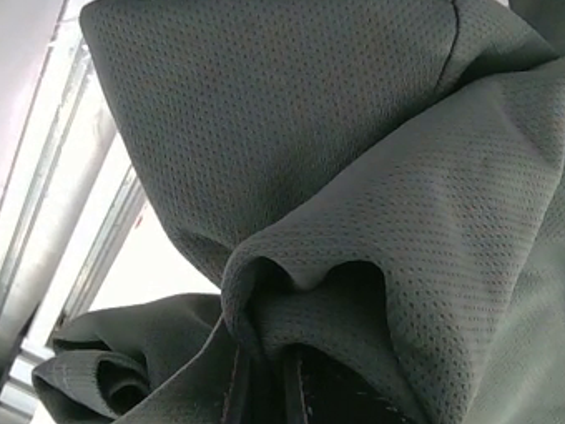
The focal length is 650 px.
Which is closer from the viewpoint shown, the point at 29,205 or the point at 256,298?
the point at 256,298

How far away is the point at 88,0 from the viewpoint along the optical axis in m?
0.22

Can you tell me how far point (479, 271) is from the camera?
0.406 feet

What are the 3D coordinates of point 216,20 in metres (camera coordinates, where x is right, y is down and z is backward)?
(-0.016, -0.044, -0.152)

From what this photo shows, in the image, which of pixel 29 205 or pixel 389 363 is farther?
pixel 29 205

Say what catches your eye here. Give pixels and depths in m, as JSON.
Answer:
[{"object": "dark grey t-shirt", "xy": [457, 160], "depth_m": 0.138}]

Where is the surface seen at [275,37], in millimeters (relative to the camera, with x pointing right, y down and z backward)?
(-3, -40, -153)

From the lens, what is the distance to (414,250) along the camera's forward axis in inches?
4.61

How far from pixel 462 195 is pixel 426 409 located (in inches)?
1.74

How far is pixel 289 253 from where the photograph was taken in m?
0.11

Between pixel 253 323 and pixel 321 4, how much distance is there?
0.264 ft

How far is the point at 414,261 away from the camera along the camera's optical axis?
0.12 m

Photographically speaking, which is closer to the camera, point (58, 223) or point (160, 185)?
point (160, 185)

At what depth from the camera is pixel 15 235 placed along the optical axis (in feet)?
0.97

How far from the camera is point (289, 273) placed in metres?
0.11

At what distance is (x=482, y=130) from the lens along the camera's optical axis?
0.489ft

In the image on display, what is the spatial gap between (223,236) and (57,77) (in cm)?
12.1

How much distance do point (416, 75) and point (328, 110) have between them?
23mm
